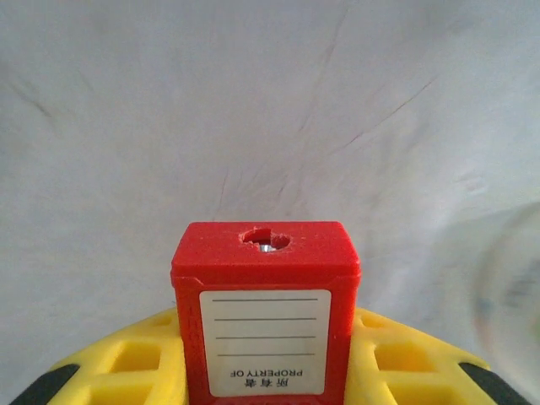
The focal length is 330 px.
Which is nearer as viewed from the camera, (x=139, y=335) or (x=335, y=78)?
(x=139, y=335)

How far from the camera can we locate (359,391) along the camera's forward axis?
0.189ft

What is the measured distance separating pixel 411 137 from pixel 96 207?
0.150m

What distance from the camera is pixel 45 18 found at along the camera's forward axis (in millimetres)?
147

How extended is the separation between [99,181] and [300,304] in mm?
124

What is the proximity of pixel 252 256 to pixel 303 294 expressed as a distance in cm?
1.3

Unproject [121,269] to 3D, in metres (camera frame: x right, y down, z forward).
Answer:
(-0.068, 0.031, 0.155)

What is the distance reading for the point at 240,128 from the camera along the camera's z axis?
0.497ft

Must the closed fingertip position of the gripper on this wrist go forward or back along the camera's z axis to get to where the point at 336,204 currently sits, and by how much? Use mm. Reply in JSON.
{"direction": "forward", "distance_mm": 61}

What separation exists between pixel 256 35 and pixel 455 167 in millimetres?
110

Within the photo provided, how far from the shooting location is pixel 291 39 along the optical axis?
149 mm

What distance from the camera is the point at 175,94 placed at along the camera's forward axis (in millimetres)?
150

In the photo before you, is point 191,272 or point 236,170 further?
point 236,170

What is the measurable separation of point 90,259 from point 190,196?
56 mm

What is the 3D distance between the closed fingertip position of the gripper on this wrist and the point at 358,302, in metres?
0.079

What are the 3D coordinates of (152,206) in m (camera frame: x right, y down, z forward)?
(-0.052, 0.001, 0.153)

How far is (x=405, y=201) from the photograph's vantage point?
0.506ft

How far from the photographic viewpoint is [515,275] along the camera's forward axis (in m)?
0.137

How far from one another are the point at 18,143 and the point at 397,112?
0.575 ft

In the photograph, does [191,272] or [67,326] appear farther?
[67,326]

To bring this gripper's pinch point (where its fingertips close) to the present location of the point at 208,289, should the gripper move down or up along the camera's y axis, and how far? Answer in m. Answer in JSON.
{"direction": "up", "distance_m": 0.018}

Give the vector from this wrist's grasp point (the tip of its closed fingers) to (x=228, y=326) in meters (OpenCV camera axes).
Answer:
(-0.008, -0.010, -0.025)

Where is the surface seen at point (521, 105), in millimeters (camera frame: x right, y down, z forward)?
(118, -45, 152)

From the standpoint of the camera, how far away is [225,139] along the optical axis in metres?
0.152

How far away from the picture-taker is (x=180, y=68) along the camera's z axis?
14.9 cm
